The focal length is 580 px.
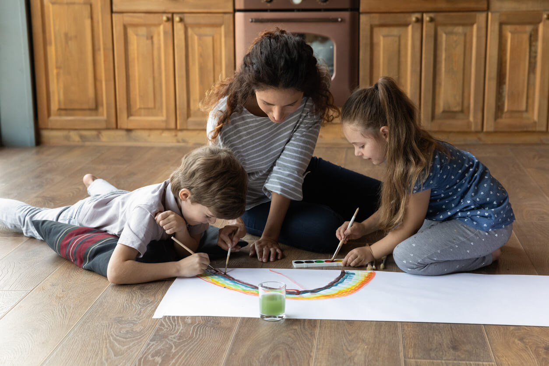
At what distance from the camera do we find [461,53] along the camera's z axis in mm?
3170

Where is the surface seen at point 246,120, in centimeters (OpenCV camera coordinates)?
(-8, -19, 178)

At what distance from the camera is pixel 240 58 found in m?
3.22

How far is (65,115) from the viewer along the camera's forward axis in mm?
3410

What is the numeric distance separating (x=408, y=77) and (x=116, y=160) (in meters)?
1.63

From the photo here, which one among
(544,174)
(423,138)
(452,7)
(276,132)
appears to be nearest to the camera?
(423,138)

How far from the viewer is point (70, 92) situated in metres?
3.36

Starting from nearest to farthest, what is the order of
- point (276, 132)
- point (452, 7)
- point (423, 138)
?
point (423, 138), point (276, 132), point (452, 7)

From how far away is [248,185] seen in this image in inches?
74.8

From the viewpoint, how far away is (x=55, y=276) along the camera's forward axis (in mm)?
1557

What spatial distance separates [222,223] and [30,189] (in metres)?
0.93

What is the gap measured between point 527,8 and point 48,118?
2.74 meters

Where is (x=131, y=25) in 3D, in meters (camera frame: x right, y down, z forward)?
(-0.80, -0.88, 3.27)

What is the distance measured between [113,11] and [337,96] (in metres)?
1.33

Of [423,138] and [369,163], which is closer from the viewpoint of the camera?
[423,138]

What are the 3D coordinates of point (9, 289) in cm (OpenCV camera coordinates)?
(-67, 27, 147)

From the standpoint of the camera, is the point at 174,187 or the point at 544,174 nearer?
the point at 174,187

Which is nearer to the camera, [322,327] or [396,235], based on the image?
[322,327]

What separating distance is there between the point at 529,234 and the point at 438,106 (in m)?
1.50

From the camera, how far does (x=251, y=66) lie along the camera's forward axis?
1539 mm

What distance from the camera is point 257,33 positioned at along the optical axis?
312cm

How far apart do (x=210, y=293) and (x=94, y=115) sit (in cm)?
227

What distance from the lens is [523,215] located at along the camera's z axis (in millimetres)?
2066
